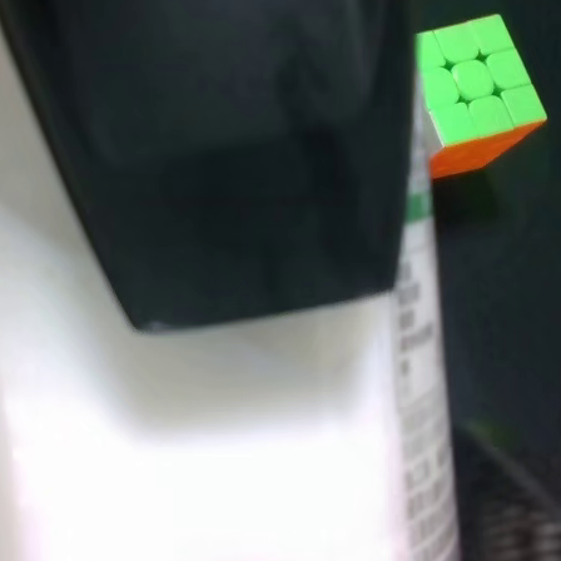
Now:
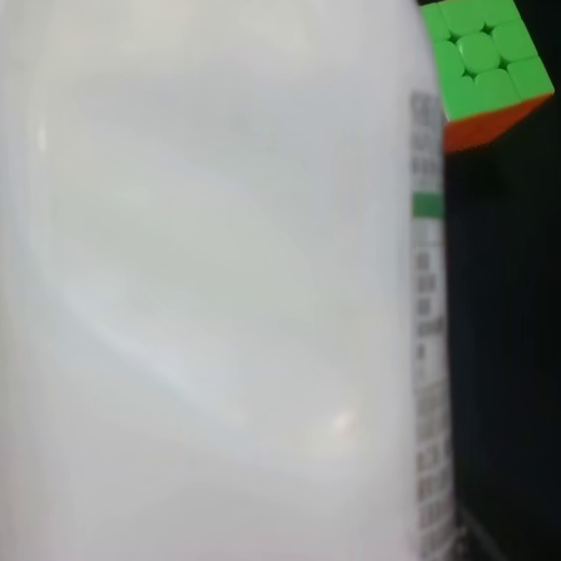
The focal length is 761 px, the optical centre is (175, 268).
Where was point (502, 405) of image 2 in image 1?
[495, 426]
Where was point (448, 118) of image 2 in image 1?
[443, 143]
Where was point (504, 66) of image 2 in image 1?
[497, 93]
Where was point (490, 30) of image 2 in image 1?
[484, 58]
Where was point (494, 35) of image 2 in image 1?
[488, 63]
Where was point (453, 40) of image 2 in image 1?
[448, 67]
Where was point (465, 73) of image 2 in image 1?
[459, 99]
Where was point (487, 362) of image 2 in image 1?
[480, 383]
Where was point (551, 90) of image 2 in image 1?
[544, 117]
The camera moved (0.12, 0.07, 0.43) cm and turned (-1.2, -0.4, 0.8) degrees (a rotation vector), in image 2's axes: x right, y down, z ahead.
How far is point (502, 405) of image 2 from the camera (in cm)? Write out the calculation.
Same point in image 1: (495, 426)
Lens distortion: small
Corrected for the turn = (495, 426) rotated by (1.2, 0.4, -0.8) degrees = (502, 405)
Disparity in x = 502 - 502 = 0 px, too small to triangulate
Depth ≈ 35.5 cm
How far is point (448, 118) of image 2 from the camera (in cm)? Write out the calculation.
Same point in image 1: (443, 143)
Lens distortion: small
Corrected for the turn = (443, 143) rotated by (1.2, 0.4, -0.8) degrees = (448, 122)
Disparity in y = 122 - 118 = 4 px, too small to triangulate
Depth ≈ 32.4 cm
